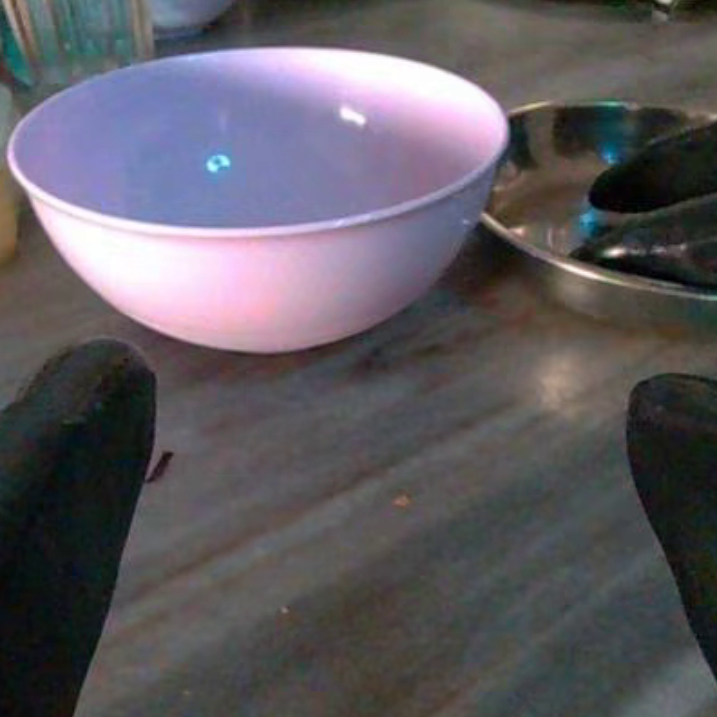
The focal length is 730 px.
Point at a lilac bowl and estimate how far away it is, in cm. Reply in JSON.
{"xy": [252, 181], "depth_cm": 27.0}
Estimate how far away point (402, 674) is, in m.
0.147
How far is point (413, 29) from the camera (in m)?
0.537
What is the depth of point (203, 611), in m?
0.158
